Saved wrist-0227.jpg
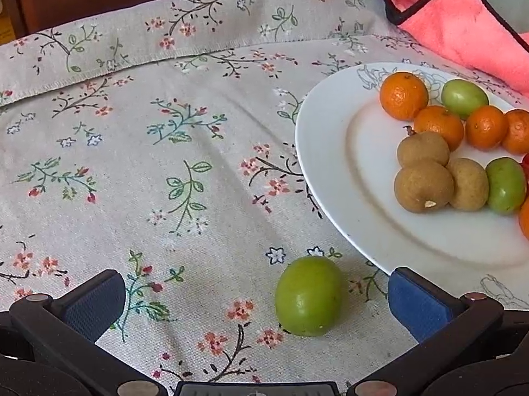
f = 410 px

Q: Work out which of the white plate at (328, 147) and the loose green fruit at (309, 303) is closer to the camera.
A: loose green fruit
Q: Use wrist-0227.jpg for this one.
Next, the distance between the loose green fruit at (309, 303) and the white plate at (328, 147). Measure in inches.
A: 4
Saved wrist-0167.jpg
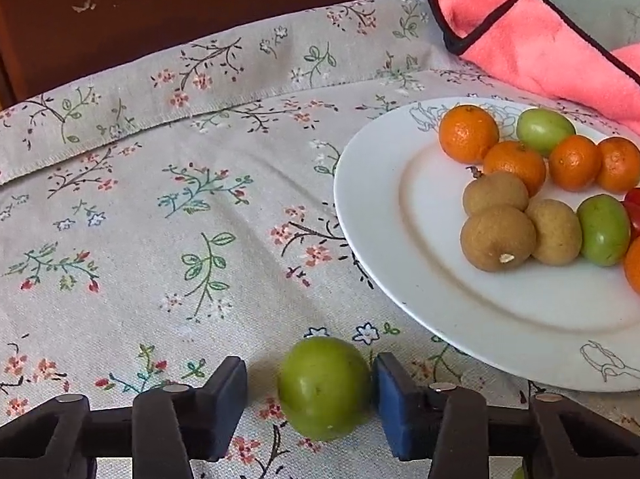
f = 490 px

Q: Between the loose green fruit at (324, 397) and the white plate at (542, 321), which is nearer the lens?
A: loose green fruit
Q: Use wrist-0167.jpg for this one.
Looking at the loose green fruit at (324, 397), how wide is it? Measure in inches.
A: 1
